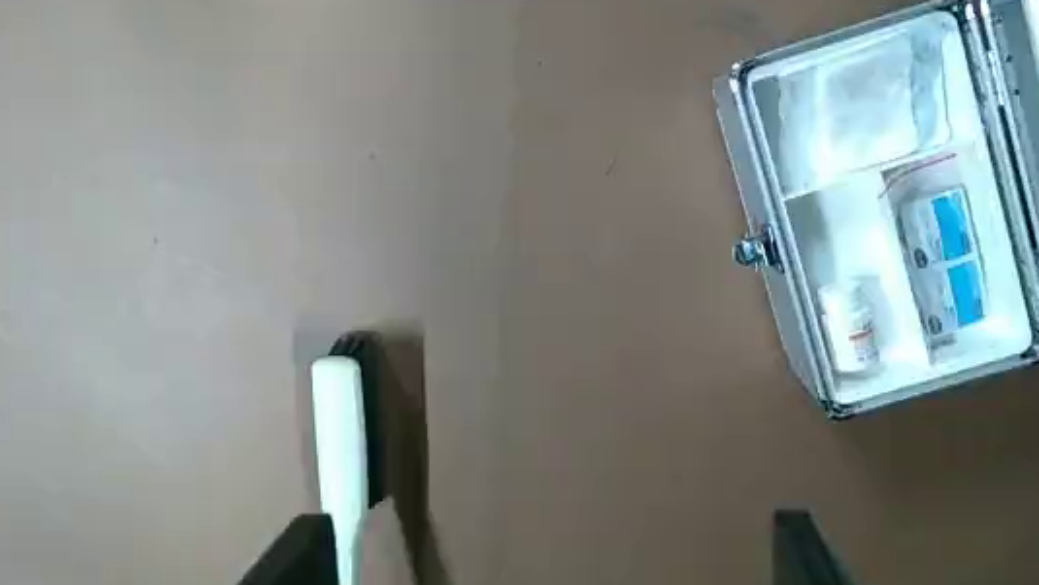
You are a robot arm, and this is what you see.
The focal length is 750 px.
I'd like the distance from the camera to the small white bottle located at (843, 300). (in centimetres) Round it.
It's roughly 51cm from the lens.
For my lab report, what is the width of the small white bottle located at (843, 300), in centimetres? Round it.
I'd say 3cm.
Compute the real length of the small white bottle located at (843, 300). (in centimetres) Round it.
close to 6cm
